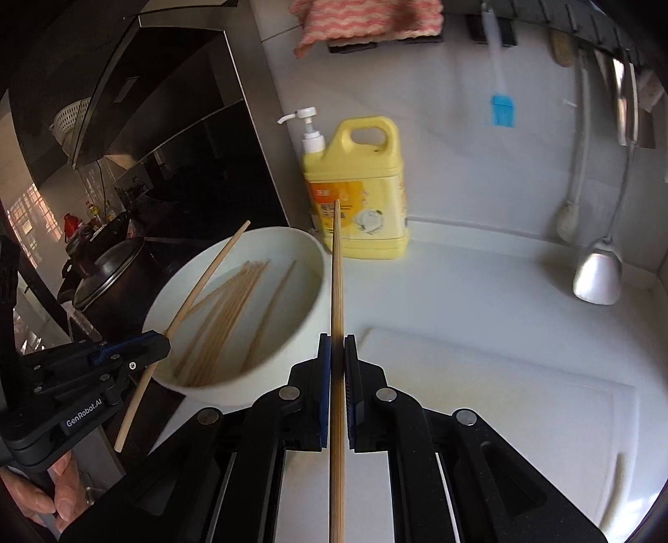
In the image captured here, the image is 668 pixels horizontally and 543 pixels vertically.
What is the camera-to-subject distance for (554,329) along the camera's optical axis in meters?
0.238

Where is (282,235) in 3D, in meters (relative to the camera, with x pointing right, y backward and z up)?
(-0.083, -0.395, 0.078)

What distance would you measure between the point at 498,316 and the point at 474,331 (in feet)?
0.145

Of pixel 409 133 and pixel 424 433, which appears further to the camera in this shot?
pixel 409 133

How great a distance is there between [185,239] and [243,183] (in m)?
0.385

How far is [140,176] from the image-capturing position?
21.84 inches

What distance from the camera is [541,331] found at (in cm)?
24.4

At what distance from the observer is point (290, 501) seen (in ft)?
0.567

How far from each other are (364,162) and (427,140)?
11.1 cm

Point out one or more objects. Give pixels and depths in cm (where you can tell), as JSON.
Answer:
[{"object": "blue brush", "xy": [501, 111], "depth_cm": 19.7}, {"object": "white cutting board", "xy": [501, 396], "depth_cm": 20.0}, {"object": "metal spatula", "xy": [597, 272]}]

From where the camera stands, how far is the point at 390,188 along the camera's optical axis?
1.022ft

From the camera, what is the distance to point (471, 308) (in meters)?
0.300

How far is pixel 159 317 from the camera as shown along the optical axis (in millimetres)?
332

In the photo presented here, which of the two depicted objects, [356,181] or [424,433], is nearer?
[424,433]

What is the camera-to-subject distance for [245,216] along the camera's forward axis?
1.557 feet

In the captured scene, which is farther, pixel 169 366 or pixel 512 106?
pixel 169 366

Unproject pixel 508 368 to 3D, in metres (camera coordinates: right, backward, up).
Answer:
(0.184, -0.218, -0.089)

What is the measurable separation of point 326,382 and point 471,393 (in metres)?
0.200
